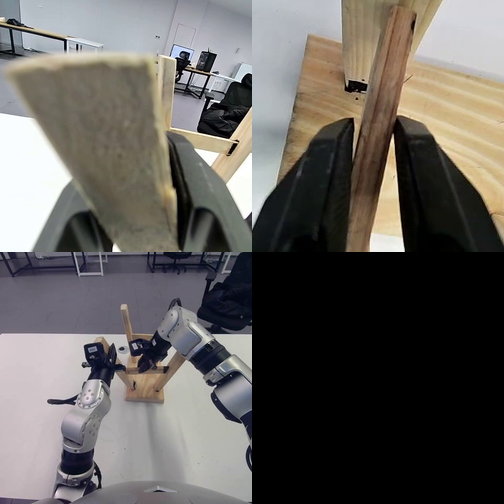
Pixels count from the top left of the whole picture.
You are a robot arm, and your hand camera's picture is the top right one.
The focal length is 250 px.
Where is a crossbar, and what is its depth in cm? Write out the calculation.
Location: (383, 67)
Edge pixels: (358, 137), (389, 144)
Span in the image = √((389 - 358)² + (144 - 137)²) = 32 px
Physical span ≈ 1.1 cm
Depth = focal length · physical span / span in the image = 250 · 1.1 / 32 = 8.6 cm
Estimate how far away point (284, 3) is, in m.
0.20
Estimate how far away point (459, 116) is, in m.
0.20
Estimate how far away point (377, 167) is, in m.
0.09
